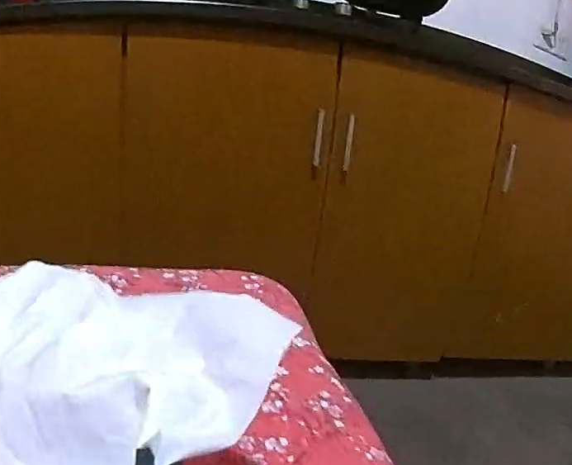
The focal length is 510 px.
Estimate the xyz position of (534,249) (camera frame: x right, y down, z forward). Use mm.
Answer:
(611, 11, 1136)

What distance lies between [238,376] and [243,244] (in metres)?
0.859

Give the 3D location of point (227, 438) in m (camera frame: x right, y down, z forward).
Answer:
(-0.013, 0.048, 0.112)

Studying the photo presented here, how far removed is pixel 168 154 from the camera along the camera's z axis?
0.892 metres

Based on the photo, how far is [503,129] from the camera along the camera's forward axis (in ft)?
3.331

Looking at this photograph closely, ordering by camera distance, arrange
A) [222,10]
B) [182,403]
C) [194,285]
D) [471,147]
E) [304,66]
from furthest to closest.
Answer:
1. [471,147]
2. [304,66]
3. [222,10]
4. [194,285]
5. [182,403]

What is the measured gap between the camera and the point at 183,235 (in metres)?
0.949

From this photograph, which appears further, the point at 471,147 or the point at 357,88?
the point at 471,147

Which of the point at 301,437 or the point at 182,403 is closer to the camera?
the point at 182,403

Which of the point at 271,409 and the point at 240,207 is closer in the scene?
the point at 271,409

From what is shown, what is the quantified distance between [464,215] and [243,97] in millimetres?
525

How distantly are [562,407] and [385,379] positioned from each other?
54.8 centimetres

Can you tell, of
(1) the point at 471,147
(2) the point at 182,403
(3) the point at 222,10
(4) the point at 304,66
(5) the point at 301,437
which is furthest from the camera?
(1) the point at 471,147

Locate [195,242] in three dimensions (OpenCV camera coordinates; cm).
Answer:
(-17.2, 1.8, 95.8)

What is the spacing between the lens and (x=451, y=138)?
3.275 ft

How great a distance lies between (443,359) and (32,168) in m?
1.030

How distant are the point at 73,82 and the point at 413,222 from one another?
70.9 cm

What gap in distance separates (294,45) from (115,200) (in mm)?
435

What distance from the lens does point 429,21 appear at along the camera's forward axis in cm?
147.4

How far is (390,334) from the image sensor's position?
44.77 inches

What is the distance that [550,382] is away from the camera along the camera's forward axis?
1.307m

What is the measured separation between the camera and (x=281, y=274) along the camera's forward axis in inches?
40.25

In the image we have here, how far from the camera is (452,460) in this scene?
37.63 inches
